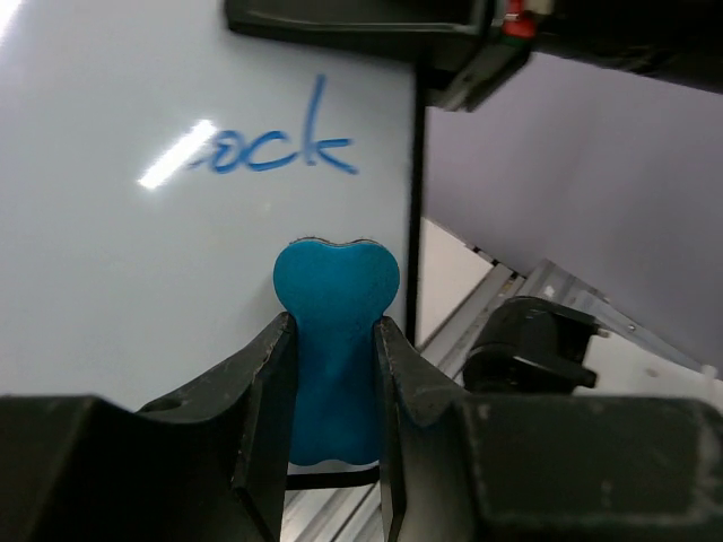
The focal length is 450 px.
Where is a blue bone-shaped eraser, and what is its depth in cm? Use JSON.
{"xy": [337, 288], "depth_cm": 13.3}
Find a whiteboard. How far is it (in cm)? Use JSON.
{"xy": [139, 253], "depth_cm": 14.3}
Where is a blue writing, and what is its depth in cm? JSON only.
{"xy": [232, 153], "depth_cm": 14.3}
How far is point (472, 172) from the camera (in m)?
0.58
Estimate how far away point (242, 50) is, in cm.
14.0
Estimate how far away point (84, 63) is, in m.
0.14
